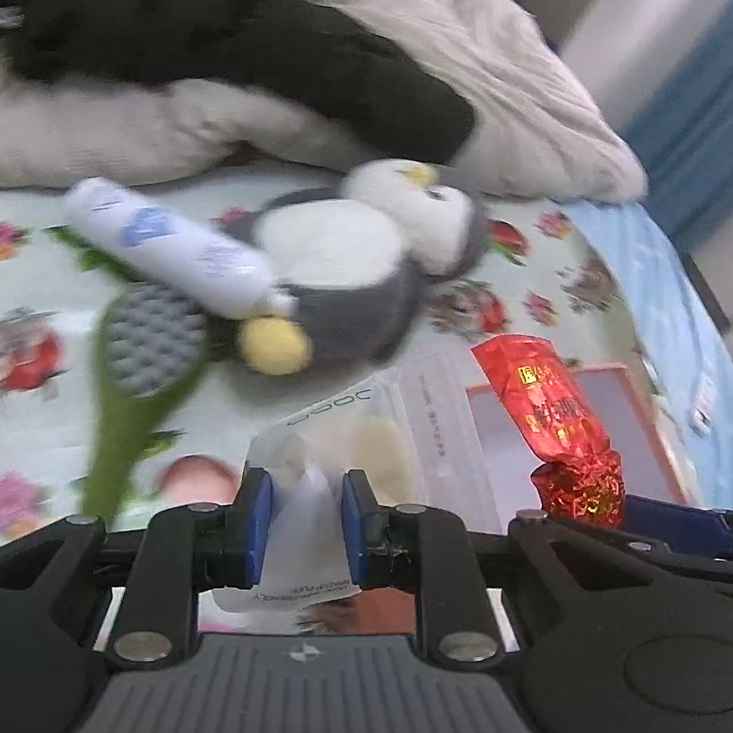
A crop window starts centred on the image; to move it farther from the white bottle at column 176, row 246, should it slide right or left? Right.
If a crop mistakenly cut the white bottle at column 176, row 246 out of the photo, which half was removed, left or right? Left.
